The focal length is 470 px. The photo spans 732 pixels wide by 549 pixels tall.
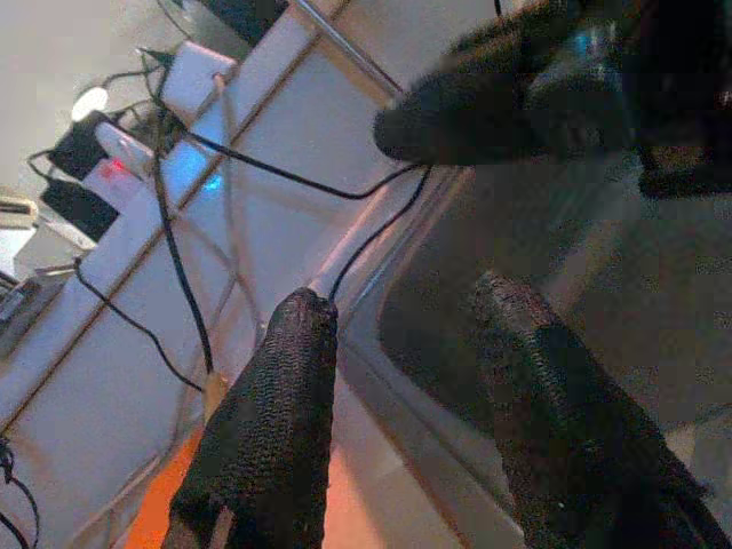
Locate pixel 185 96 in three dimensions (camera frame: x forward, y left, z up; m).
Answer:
(0.442, 0.176, 0.170)

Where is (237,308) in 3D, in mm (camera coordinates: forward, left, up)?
(483, 138, -36)

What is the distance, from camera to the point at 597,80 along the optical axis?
0.078 meters

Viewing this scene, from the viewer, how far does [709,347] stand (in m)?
0.347

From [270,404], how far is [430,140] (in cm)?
8.7

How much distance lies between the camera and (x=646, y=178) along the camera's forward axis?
0.281 ft

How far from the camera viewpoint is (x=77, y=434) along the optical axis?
457 mm

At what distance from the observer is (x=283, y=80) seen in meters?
0.483

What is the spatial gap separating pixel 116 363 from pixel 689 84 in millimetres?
504

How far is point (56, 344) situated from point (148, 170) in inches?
7.50

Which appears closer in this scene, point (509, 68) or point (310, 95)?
point (509, 68)

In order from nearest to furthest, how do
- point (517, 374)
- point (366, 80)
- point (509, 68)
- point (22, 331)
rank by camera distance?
point (517, 374), point (509, 68), point (22, 331), point (366, 80)

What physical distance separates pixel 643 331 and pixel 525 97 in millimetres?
368

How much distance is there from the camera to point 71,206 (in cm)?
49.6

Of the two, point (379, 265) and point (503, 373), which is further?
point (379, 265)

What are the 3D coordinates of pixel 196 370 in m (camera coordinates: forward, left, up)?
(0.473, 0.177, -0.098)

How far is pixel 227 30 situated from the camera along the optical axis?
0.567 m

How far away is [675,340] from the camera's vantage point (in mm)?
367

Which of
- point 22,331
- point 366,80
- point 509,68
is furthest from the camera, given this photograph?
point 366,80

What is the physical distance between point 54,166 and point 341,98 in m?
0.318

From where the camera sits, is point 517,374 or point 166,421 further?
point 166,421

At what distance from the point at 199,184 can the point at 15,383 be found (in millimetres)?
256

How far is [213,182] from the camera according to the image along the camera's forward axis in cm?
46.4
